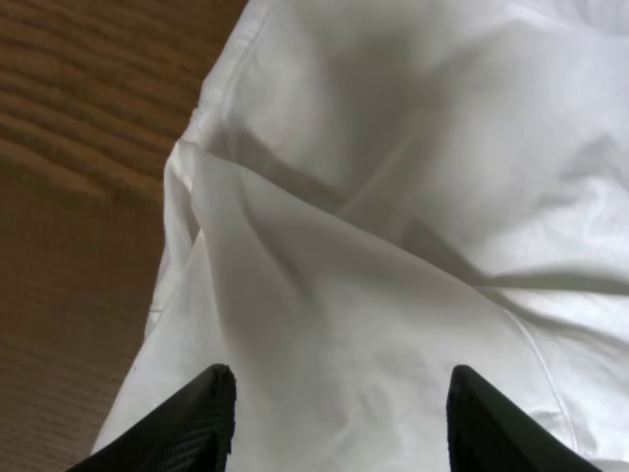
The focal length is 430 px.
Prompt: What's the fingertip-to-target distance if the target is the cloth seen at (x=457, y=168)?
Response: 14.9 cm

